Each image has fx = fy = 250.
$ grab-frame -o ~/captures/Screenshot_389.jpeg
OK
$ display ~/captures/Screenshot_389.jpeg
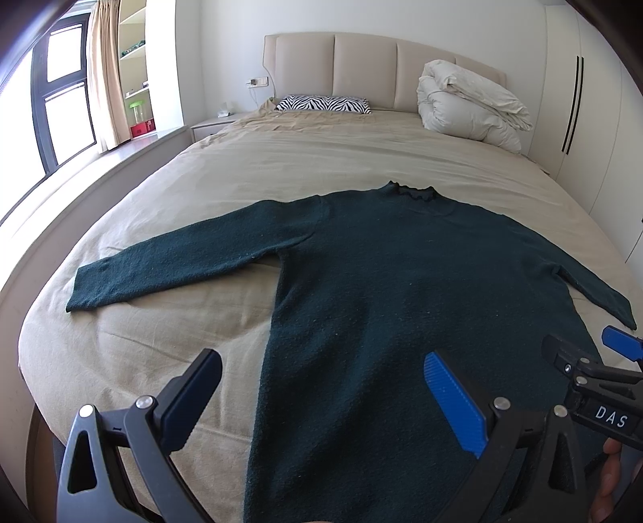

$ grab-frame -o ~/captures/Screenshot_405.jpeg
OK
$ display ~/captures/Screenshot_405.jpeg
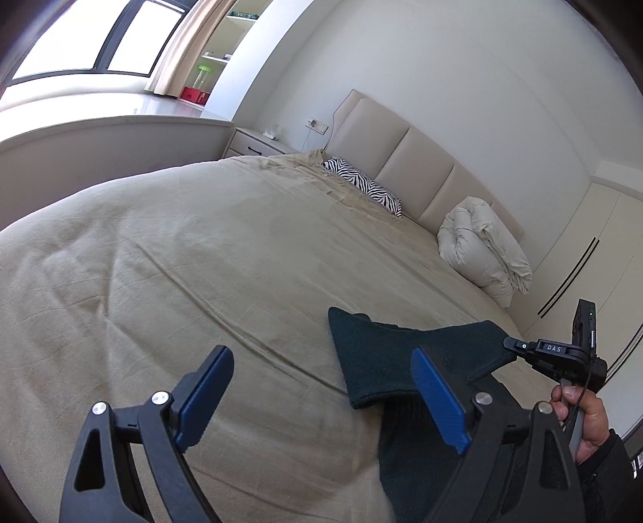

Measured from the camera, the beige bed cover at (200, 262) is 27.9 centimeters away.
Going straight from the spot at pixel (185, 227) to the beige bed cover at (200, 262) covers 7.3 centimeters.
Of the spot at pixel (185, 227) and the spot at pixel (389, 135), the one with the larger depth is the spot at pixel (389, 135).
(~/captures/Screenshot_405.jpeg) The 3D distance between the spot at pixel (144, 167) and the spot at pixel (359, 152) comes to 147.0 centimeters.
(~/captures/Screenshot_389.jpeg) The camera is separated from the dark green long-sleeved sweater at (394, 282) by 28.0 centimeters.
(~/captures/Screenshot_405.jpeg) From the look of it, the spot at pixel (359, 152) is 166.7 centimeters from the camera.
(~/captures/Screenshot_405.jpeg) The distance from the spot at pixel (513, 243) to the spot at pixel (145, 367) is 174.1 centimeters.
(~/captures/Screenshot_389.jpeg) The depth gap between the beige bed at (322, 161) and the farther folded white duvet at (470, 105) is 29.9 centimeters.
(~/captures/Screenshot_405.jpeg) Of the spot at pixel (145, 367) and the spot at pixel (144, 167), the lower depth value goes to the spot at pixel (145, 367).
